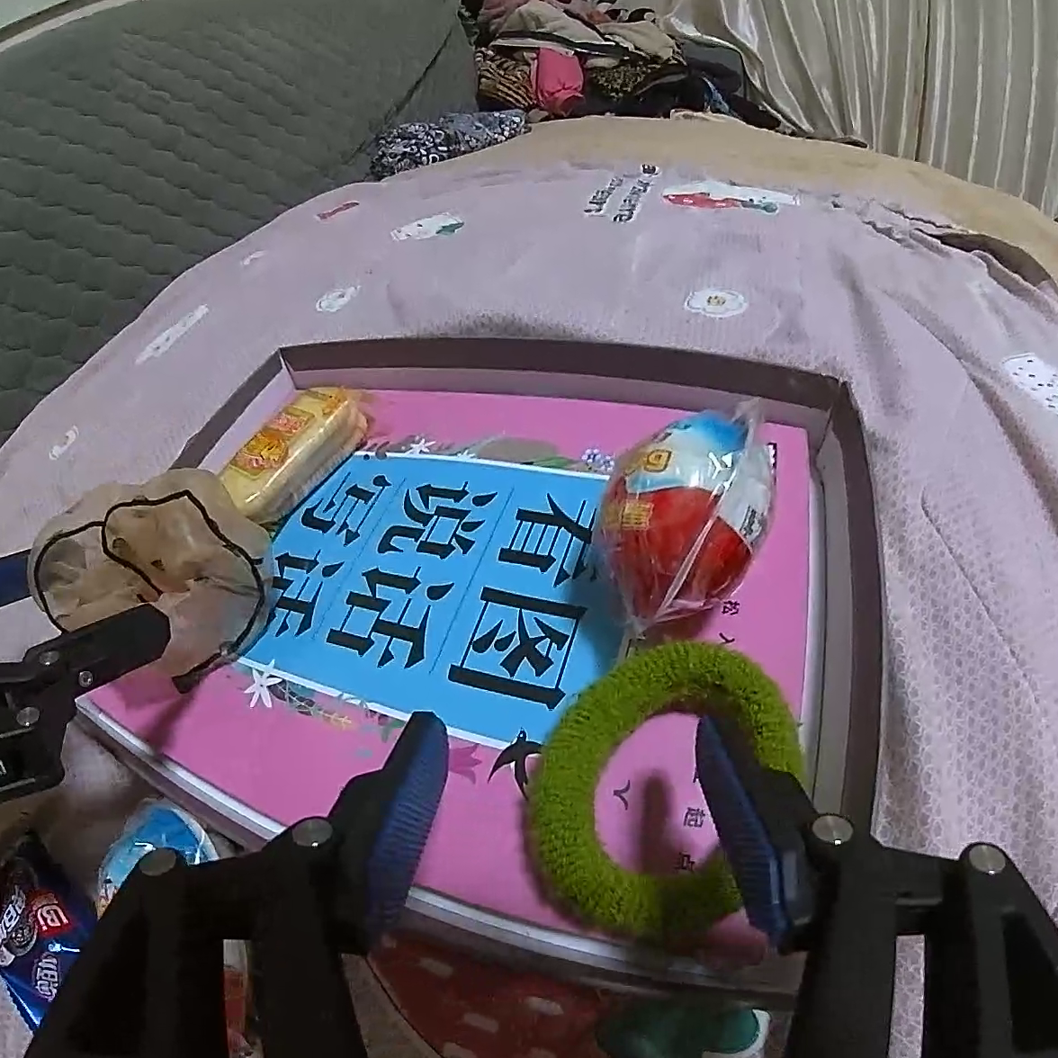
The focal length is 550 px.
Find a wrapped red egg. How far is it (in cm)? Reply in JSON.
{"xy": [685, 528], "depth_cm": 14.4}
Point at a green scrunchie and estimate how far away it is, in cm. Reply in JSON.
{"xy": [663, 780], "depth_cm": 14.8}
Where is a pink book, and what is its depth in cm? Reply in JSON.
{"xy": [492, 582], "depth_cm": 19.5}
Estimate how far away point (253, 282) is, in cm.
41.7
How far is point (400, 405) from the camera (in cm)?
26.4
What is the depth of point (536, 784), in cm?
13.6
